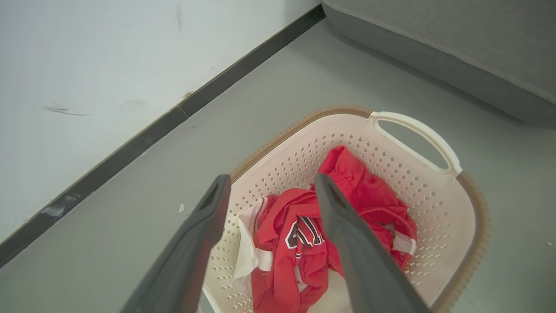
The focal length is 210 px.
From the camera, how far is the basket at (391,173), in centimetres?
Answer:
29.5
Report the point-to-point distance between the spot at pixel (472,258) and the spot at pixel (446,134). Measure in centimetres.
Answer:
30.1
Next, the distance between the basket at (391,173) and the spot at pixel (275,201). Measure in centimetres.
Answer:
16.7
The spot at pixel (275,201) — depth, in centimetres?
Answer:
30.5
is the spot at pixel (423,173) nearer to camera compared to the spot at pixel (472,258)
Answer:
Nope
